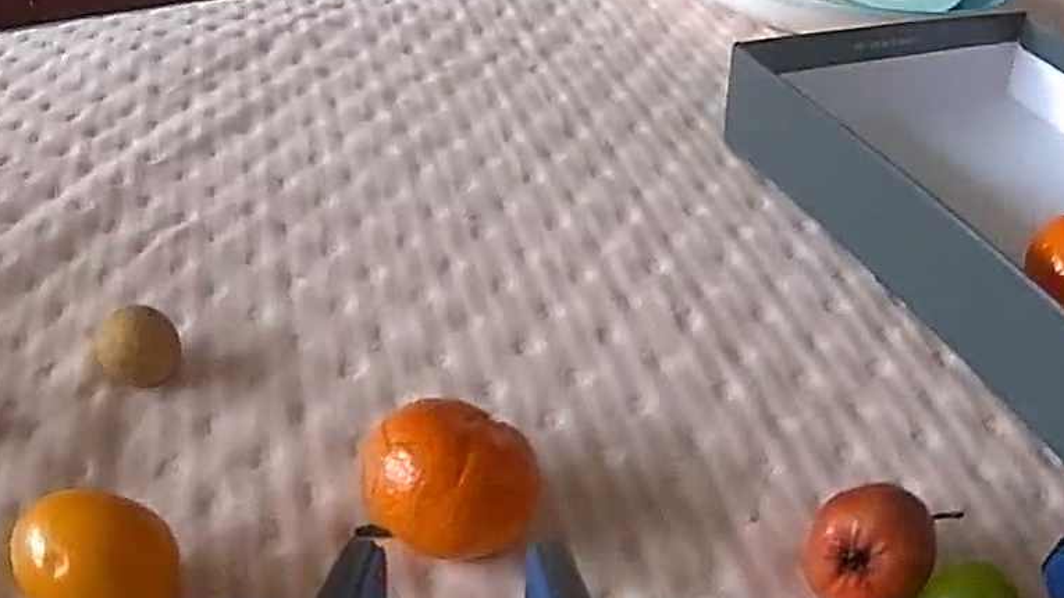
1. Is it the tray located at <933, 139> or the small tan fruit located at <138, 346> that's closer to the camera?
The small tan fruit.
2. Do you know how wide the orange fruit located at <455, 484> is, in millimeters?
41 millimeters.
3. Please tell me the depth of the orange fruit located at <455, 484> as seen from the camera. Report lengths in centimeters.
22.4 centimeters.
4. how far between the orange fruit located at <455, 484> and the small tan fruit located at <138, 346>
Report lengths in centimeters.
10.7 centimeters.
